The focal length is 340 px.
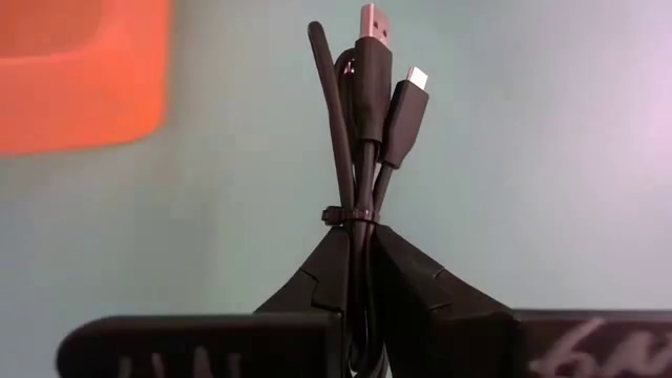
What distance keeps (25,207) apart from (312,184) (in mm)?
130

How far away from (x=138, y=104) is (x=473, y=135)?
16.5 centimetres

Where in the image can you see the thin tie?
(347, 214)

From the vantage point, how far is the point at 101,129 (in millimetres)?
156

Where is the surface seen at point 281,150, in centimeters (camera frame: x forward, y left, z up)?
(17.0, 2.6, 1.8)

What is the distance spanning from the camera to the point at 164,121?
0.173 m

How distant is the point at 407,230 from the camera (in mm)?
159

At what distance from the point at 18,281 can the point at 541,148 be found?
25.2 centimetres

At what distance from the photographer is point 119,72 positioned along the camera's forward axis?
0.136 m

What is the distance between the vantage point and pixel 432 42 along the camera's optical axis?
0.201 m

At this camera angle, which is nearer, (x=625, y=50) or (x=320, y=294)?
(x=320, y=294)

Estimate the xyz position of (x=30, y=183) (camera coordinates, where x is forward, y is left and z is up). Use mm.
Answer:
(157, 141, 1)

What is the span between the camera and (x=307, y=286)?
0.067 m

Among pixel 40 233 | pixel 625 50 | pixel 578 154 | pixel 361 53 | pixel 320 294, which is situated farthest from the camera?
pixel 625 50

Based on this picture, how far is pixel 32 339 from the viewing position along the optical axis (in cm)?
13.4

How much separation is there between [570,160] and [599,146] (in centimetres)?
2.0

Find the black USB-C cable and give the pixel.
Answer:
(361, 116)

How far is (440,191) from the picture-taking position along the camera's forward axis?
16.7 centimetres
